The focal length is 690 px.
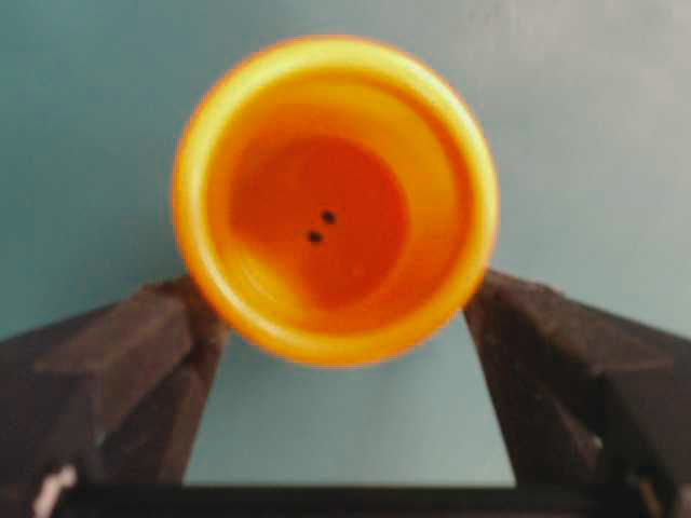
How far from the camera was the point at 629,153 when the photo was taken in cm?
20.5

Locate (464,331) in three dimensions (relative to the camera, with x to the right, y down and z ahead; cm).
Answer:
(3.8, 2.2, 19.8)

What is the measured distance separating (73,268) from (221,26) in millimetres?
80

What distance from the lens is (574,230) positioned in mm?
202

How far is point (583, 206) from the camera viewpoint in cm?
20.3

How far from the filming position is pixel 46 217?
190 mm

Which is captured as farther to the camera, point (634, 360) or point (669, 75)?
point (669, 75)

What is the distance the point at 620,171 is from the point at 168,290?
145mm

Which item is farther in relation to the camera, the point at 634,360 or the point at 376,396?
the point at 376,396

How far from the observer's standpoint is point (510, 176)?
7.93 inches

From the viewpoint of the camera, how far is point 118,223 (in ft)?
0.63

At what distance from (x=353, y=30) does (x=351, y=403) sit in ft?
0.35

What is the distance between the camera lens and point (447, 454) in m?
0.20

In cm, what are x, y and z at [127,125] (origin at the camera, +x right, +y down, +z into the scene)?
(-5.8, -3.6, 19.3)

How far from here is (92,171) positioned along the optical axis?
0.629ft

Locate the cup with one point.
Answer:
[335, 200]

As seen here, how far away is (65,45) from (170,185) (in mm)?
49
